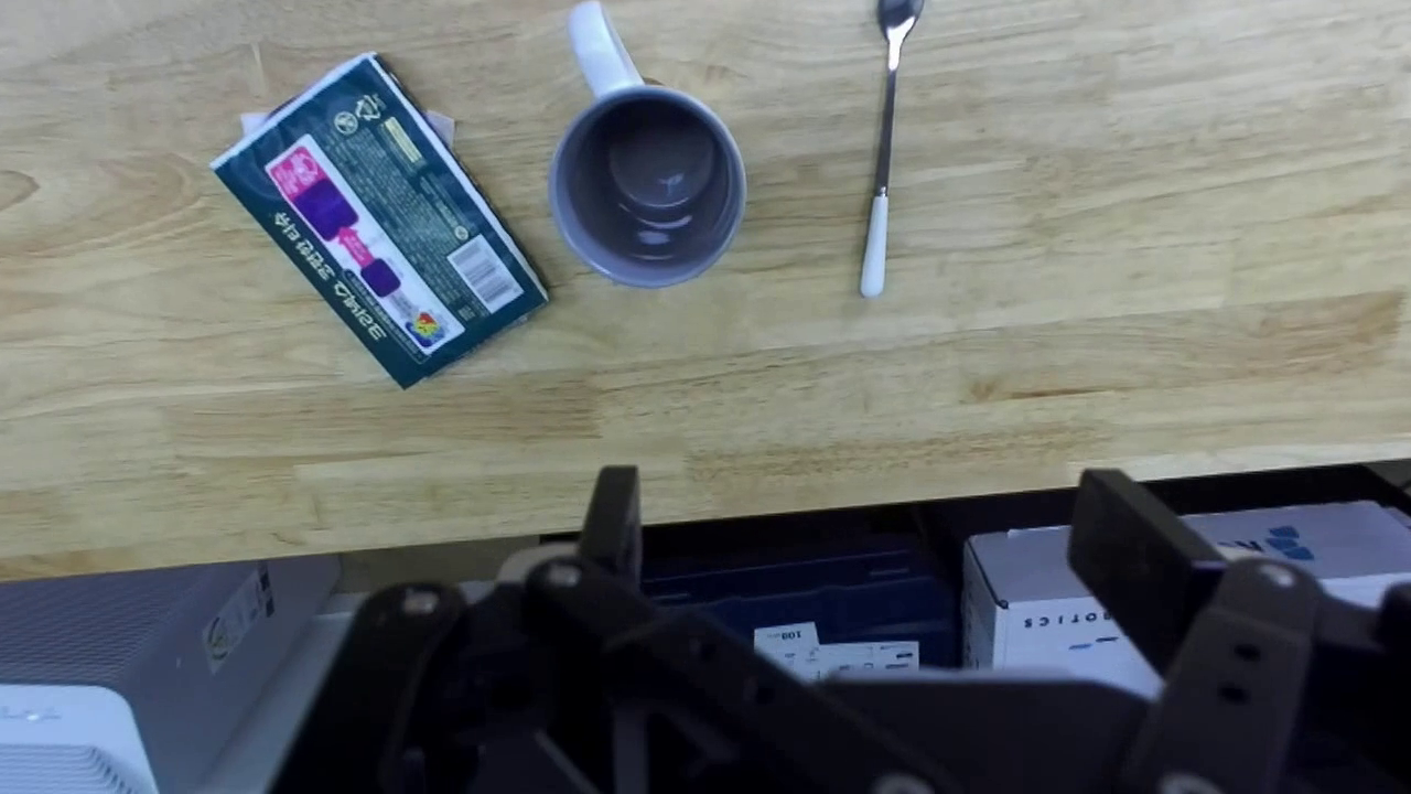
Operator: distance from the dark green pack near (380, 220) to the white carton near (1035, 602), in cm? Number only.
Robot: 64.5
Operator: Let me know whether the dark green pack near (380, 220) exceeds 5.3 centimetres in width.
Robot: Yep
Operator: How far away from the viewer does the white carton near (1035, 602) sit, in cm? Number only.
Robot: 75.7
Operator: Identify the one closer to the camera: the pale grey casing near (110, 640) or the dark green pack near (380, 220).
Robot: dark green pack
